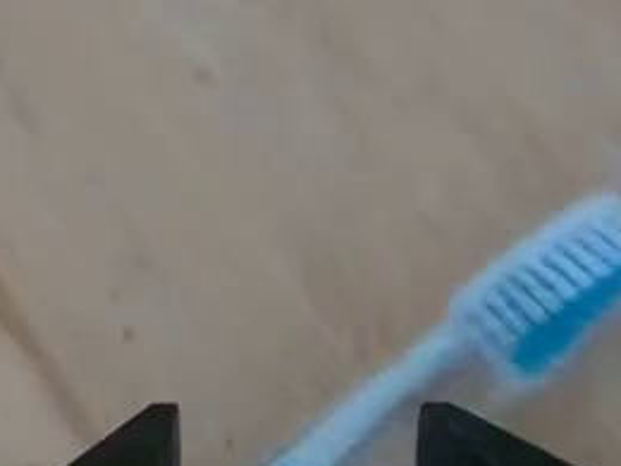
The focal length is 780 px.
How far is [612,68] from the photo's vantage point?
0.136 meters

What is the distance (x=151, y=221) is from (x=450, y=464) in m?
0.074

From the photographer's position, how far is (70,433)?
137 millimetres

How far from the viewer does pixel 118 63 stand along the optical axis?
5.89 inches

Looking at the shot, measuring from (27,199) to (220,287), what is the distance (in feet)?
0.142

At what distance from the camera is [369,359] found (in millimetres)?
133

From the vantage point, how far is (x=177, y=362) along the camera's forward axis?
137mm

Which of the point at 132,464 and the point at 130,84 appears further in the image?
the point at 130,84

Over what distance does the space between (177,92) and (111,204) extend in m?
0.025

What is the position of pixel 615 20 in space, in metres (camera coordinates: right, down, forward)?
(0.050, -0.035, 0.138)

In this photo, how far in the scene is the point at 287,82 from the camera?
144mm

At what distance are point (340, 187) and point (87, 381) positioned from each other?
0.058 meters

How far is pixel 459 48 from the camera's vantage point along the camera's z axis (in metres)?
0.141

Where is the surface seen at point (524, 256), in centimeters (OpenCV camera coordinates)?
(3.4, 0.4, 13.0)

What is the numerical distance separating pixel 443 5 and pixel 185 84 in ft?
0.158

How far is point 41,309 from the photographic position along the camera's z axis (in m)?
0.142

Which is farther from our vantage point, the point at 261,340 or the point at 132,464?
the point at 261,340

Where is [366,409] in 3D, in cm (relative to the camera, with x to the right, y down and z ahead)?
(0.9, 3.0, 12.8)

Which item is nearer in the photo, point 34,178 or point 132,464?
point 132,464

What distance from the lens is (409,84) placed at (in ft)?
0.462

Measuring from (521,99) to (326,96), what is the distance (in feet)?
0.109
